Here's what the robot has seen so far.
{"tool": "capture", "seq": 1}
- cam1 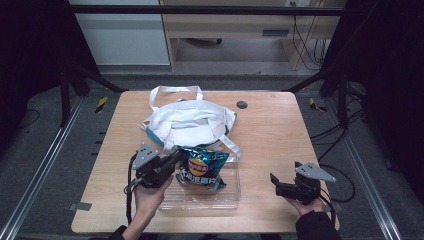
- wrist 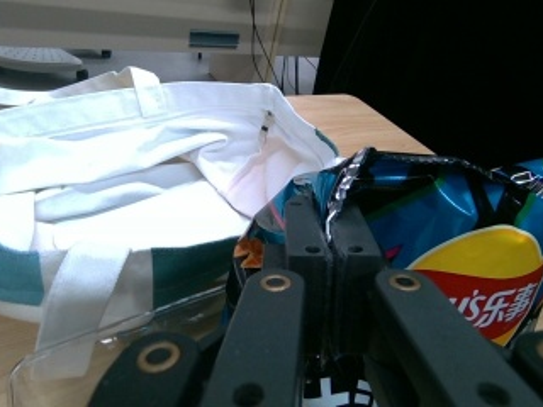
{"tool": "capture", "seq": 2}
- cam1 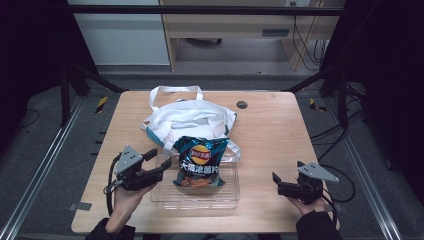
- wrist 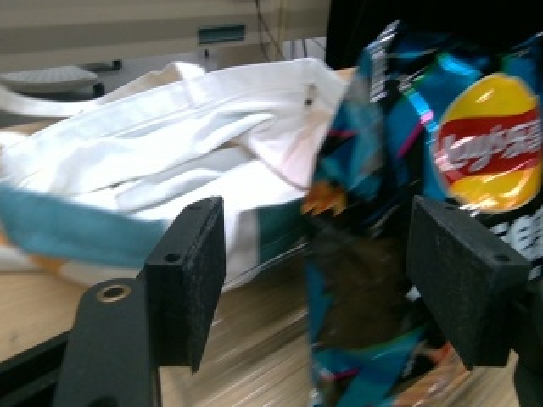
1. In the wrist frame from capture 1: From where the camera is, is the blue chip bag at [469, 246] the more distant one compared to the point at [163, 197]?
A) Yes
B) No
B)
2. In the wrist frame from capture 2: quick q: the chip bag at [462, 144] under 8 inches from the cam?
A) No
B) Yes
B)
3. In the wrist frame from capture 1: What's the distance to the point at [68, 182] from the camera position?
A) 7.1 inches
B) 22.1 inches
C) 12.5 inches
C)
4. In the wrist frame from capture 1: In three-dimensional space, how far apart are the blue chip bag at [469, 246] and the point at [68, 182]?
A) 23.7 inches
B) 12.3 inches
B)
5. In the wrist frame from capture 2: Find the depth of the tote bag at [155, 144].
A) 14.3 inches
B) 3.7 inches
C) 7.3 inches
A)
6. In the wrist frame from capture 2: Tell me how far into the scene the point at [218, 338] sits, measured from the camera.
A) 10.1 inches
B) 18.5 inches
A)
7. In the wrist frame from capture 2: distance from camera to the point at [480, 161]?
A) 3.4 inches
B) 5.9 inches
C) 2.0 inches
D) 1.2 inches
B)
